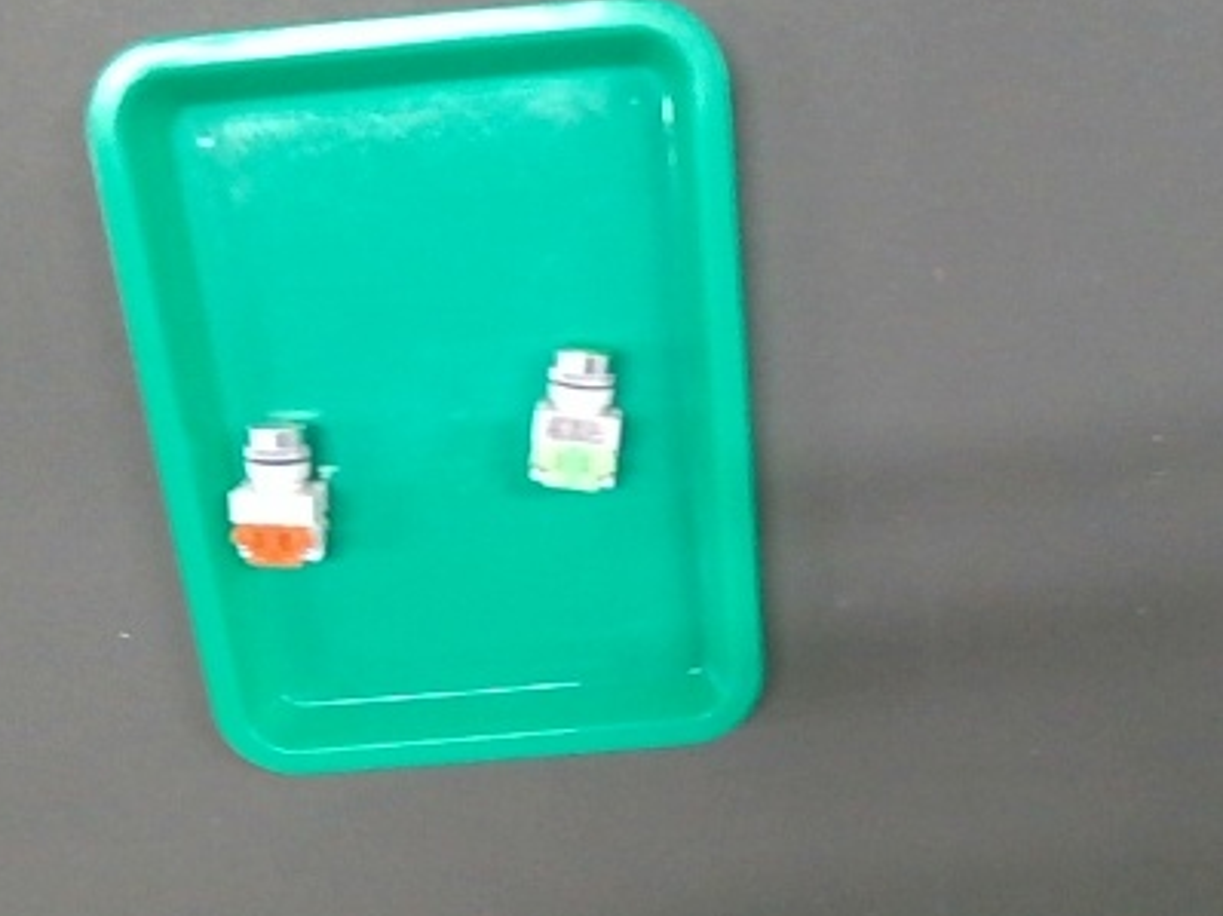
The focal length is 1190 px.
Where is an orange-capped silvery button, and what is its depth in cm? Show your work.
Position in the image: (280, 503)
Opposite edges: (277, 424), (277, 568)
Apparent size = 568 - 424 = 144 px
True size ≈ 6.7 cm
Depth = focal length × true size / apparent size = 1190 × 6.7 / 144 = 55.4 cm
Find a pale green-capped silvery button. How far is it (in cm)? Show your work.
Position in the image: (574, 424)
Opposite edges: (576, 350), (576, 491)
Apparent size = 491 - 350 = 141 px
True size ≈ 6.3 cm
Depth = focal length × true size / apparent size = 1190 × 6.3 / 141 = 53.2 cm
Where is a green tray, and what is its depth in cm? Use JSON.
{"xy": [427, 237], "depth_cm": 52.9}
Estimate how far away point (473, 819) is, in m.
0.625
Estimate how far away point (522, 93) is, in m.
0.510
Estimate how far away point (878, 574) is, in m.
0.582
